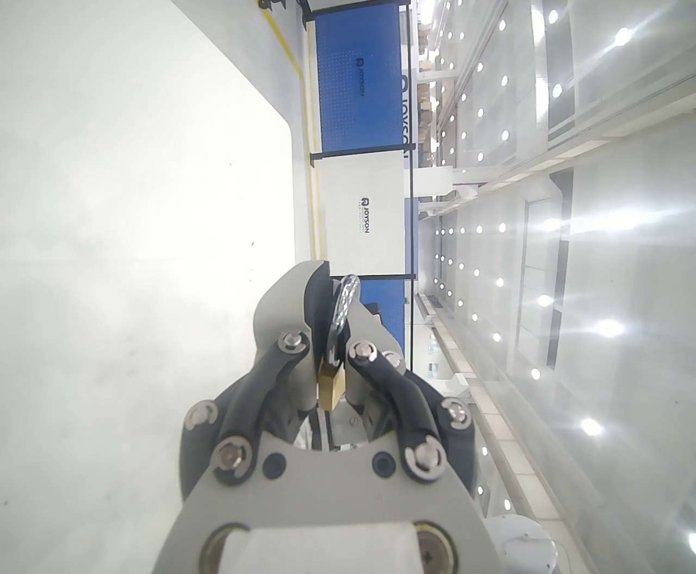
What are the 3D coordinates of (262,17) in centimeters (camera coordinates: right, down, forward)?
(-56.4, -202.1, 181.1)

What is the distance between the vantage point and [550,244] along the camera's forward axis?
4253 millimetres

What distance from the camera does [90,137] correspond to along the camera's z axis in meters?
0.189

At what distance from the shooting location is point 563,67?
333.9 cm

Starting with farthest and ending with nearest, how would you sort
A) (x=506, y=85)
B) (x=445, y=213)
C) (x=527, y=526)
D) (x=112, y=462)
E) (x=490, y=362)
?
(x=445, y=213) → (x=490, y=362) → (x=506, y=85) → (x=527, y=526) → (x=112, y=462)

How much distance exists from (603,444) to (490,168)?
5.125m

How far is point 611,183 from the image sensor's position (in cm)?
315.0

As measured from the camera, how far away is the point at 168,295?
0.276 meters

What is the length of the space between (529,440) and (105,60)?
663.7 centimetres

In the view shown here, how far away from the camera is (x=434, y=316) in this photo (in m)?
7.755

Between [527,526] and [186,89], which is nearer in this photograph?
[186,89]

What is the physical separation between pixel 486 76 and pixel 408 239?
4870mm

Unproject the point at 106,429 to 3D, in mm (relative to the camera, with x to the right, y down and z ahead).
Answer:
(-198, 122, 208)

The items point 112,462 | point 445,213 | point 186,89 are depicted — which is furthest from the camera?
point 445,213

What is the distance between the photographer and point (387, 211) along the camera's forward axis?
2.886 m

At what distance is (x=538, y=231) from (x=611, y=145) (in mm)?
1645

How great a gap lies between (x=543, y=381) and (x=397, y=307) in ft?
11.492

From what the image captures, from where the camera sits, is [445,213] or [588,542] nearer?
[588,542]

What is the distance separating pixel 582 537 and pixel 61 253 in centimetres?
616.1

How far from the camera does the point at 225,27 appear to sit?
1.409 meters

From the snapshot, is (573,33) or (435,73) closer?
(573,33)

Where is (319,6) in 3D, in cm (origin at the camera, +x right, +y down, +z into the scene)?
(-19.2, -288.7, 248.8)

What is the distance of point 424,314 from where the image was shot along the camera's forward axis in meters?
7.612
